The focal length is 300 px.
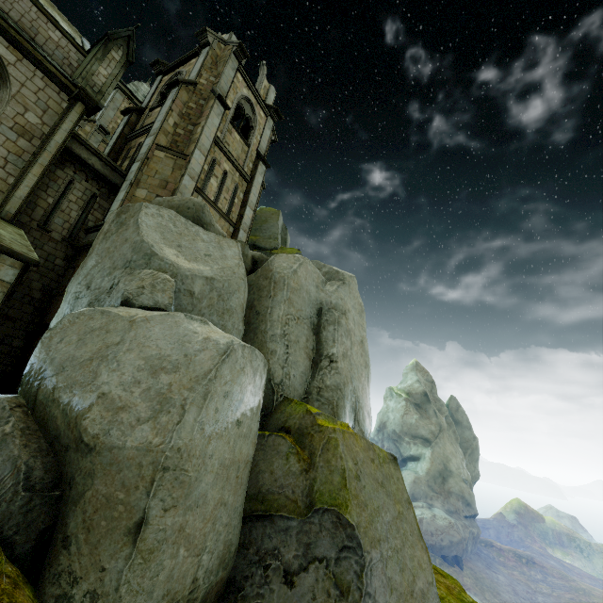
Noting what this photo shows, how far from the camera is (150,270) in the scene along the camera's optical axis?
7.92 metres

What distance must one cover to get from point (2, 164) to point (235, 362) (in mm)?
11330

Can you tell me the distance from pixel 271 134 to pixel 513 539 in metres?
74.9

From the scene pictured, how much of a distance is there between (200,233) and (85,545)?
886cm

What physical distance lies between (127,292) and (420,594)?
390 inches

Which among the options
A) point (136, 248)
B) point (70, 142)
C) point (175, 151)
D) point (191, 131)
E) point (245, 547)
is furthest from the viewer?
point (191, 131)

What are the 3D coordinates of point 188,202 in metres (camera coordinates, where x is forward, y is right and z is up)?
(11.65, -4.35, 3.84)

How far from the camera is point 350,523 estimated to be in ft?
22.2

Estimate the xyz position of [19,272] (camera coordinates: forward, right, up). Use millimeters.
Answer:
(7840, -7338, 747)

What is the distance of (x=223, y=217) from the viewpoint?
1662 cm

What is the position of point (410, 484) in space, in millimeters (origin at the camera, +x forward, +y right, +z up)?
(45031, 16253, -27371)

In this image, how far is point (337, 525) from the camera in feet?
22.4

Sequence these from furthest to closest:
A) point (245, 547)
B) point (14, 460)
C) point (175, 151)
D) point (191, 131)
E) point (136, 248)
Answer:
1. point (191, 131)
2. point (175, 151)
3. point (136, 248)
4. point (245, 547)
5. point (14, 460)

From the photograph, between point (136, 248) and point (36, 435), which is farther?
point (136, 248)

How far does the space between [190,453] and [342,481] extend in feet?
14.3

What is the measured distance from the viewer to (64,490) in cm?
463

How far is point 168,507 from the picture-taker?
4.57 meters

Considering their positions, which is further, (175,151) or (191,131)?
(191,131)

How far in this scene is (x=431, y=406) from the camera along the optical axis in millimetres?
54500

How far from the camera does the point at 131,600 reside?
13.7 ft

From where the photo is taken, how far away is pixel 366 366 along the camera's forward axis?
52.7 feet

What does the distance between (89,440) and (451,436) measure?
62.7 m

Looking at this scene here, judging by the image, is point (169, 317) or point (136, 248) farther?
point (136, 248)
